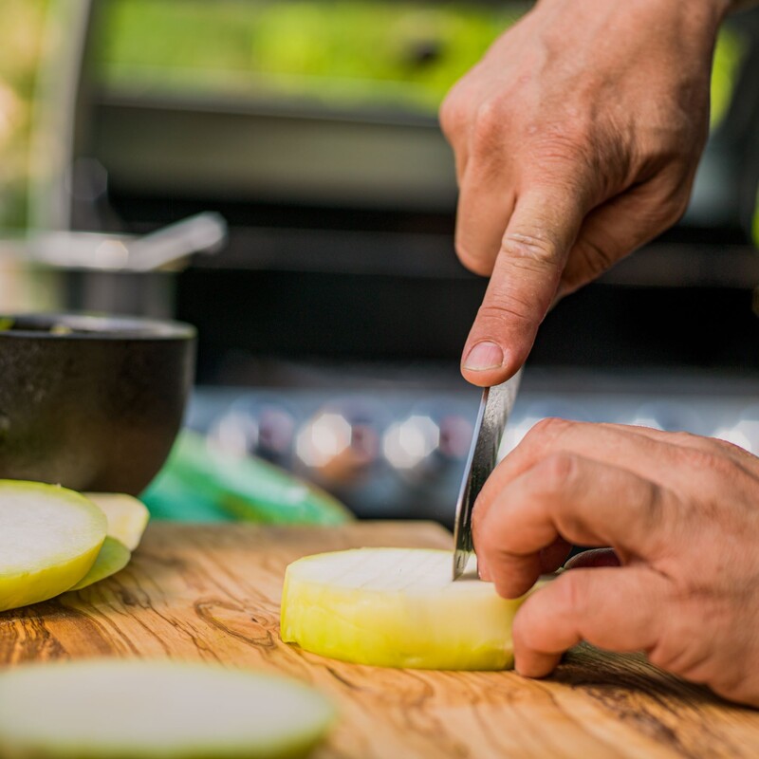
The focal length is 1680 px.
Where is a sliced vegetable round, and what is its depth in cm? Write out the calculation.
Pixel: (397, 611)
Opposite edges: (283, 594), (510, 628)
Size in pixels = √((510 − 283)² + (628 − 594)²) = 230 px
Real size ≈ 7.6 cm
Depth = focal length × real size / size in pixels = 1680 × 7.6 / 230 = 55.5 cm
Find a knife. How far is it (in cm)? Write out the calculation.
Pixel: (480, 464)
Opposite edges: (453, 578), (520, 369)
Size in pixels = √((520 − 453)² + (578 − 369)²) = 219 px
Real size ≈ 8.0 cm
Depth = focal length × real size / size in pixels = 1680 × 8.0 / 219 = 61.4 cm
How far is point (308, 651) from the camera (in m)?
0.564
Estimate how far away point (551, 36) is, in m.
0.703
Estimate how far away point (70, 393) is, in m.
0.671
